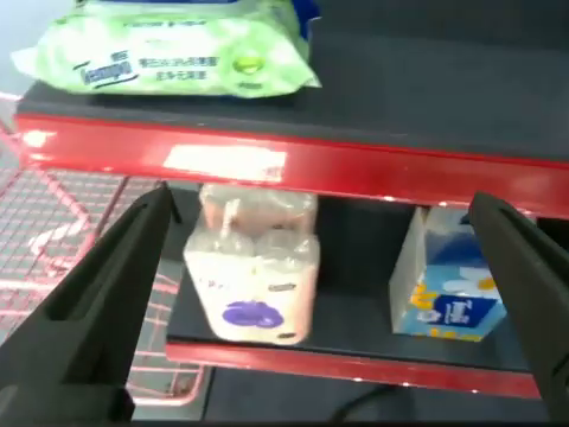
The camera sees the blue-and-white carton at (449,285) at a depth of 19in.
Going straight from the surface at (331,102) to the blue-and-white carton at (449,285) covers 12in.
Comparing the surface at (331,102) with the surface at (339,395), the object at greater depth is the surface at (339,395).
